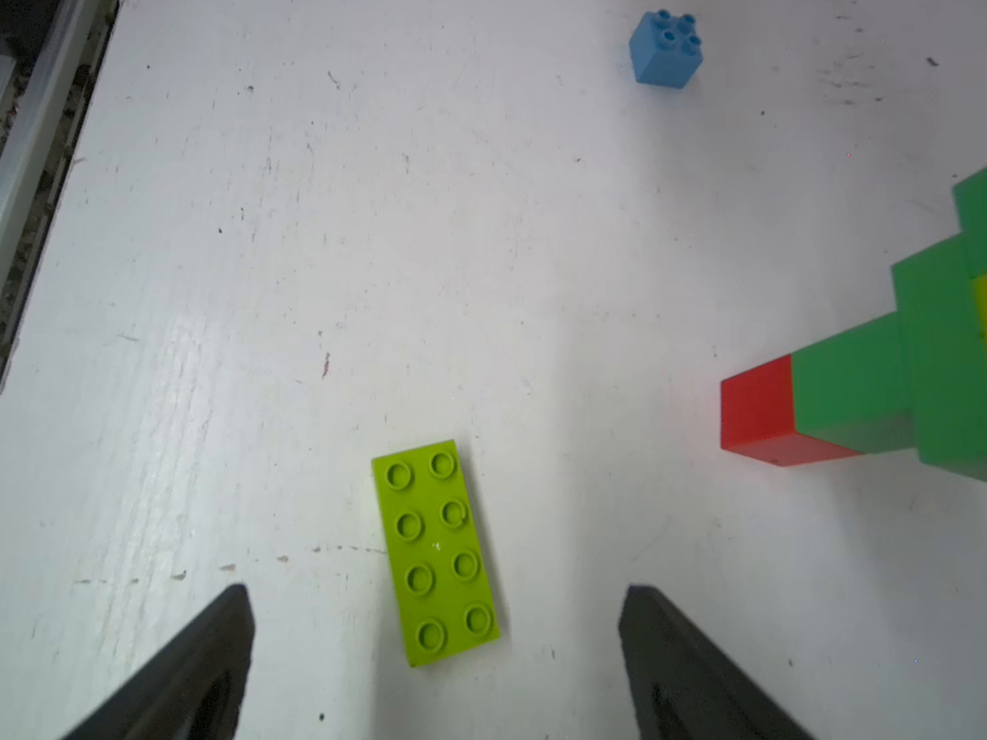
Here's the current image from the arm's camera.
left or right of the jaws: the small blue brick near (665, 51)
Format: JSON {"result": "right"}
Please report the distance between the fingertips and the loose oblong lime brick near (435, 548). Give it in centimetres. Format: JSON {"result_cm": 6.3}
